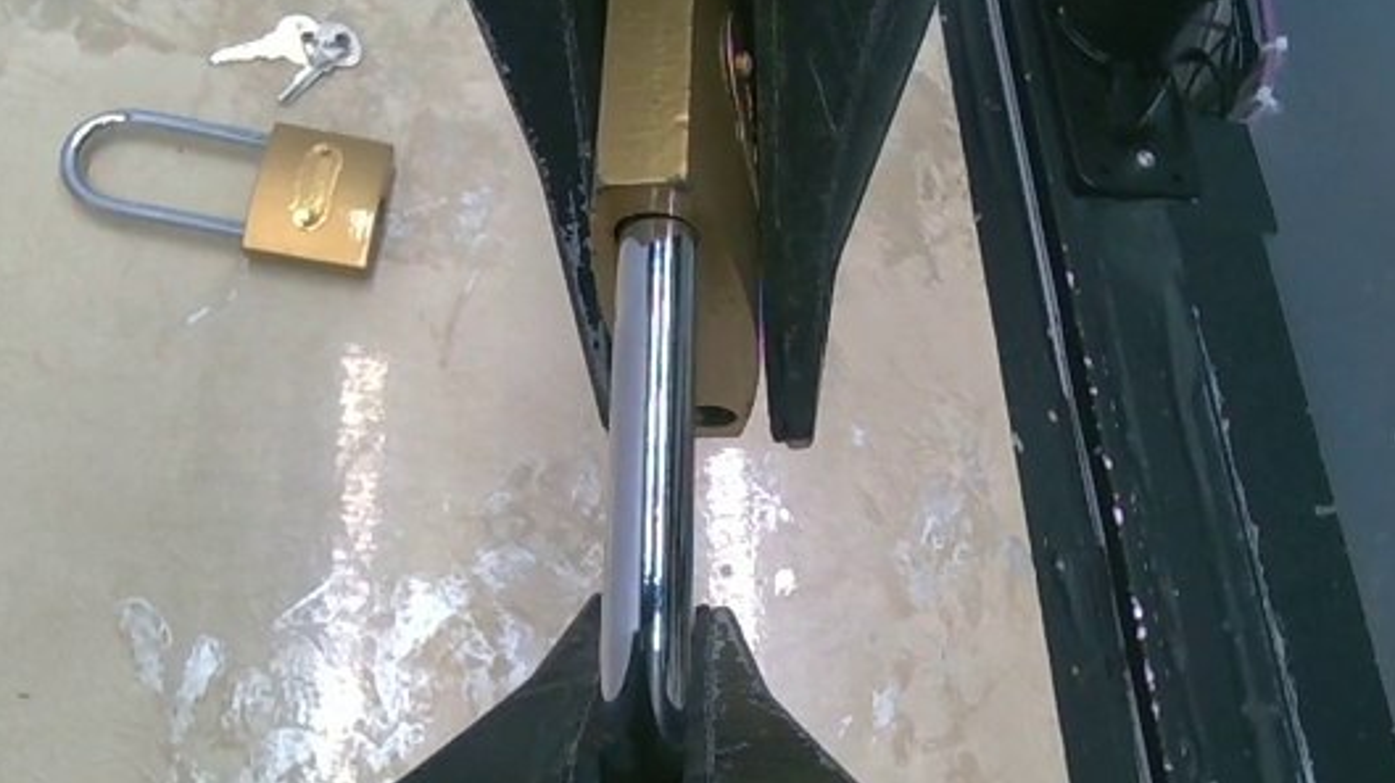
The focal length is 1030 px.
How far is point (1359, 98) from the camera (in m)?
0.559
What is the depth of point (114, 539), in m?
0.340
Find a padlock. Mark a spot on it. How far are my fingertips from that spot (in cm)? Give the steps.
Where the fingertips would meet: pixel (664, 626), depth: about 14.8 cm
Padlock: pixel (320, 191), depth: about 38.5 cm
Forward = object depth - fingertip depth = 38.5 - 14.8 = 23.7 cm
Right of the fingertips: about -14.3 cm
Down from the fingertips: about -12.4 cm
Total distance = sqrt(forward^2 + right^2 + down^2) = sqrt(23.7^2 + (-14.3)^2 + (-12.4)^2) = 30.3 cm
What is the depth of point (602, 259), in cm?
10.5
